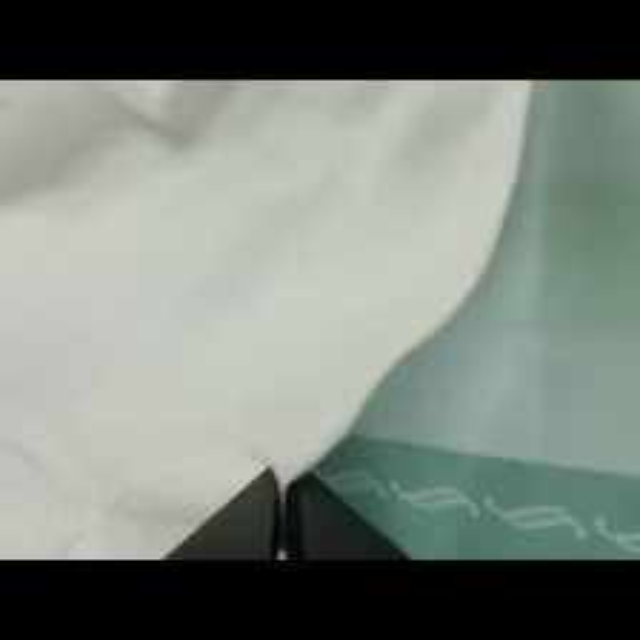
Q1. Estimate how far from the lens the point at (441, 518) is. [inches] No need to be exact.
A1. Its depth is about 9 inches.

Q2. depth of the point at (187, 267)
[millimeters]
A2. Estimated at 234 millimeters.

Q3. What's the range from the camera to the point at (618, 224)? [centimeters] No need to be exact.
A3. Approximately 17 centimeters.

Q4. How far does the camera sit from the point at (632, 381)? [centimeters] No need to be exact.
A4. About 18 centimeters.

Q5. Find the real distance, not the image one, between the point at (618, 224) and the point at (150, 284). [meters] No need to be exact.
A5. The distance is about 0.15 meters.

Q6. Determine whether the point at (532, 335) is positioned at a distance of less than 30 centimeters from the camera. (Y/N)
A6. Y

